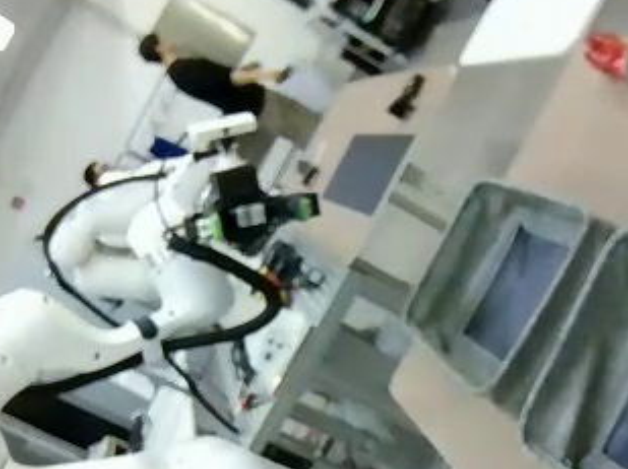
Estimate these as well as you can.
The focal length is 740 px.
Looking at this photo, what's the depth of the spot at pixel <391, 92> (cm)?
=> That's 228.9 centimeters.
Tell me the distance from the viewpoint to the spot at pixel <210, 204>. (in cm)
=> Close to 85.3 centimeters.
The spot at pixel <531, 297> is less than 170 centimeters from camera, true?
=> yes
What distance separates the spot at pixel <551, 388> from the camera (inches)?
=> About 24.8 inches.
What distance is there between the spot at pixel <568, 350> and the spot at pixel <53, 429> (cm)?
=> Roughly 601.0 centimeters.
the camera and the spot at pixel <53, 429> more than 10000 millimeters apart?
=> no
